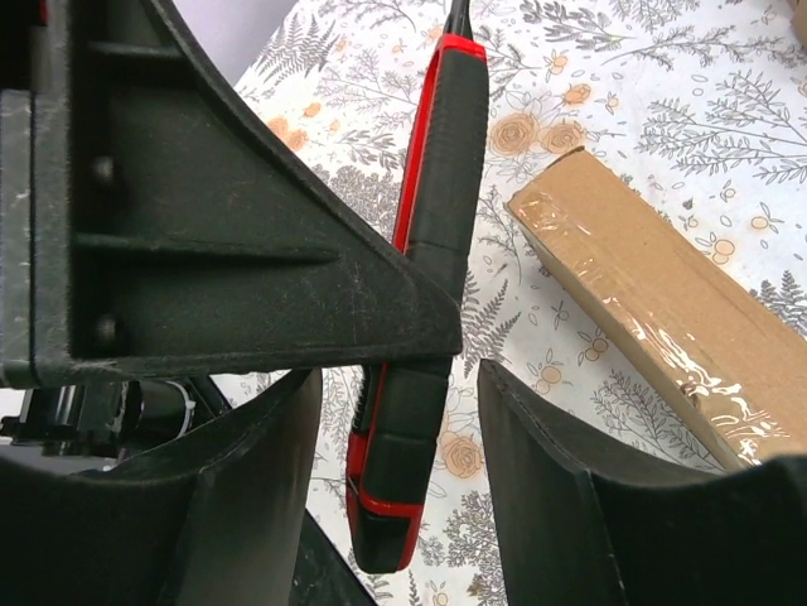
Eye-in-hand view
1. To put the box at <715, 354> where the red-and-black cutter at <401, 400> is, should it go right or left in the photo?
left
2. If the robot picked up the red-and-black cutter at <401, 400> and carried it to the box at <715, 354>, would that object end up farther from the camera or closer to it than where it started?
farther
